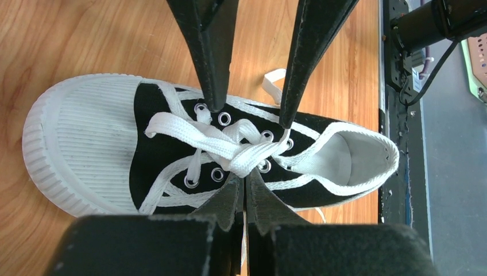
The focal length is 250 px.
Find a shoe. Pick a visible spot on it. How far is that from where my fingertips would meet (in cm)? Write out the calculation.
Where the fingertips would meet: at (245, 169), depth ≈ 14.9 cm
Shoe: at (131, 150), depth ≈ 13.1 cm
Forward = object depth − fingertip depth = 13.1 − 14.9 = -1.8 cm
Right of the fingertips ≈ -6.1 cm
Down from the fingertips ≈ -1.2 cm
Straight-line distance = √(forward² + right² + down²) = √((-1.8)² + (-6.1)² + (-1.2)²) = 6.5 cm
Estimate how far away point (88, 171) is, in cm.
11.9
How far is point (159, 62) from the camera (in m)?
0.191
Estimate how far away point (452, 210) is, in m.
0.434
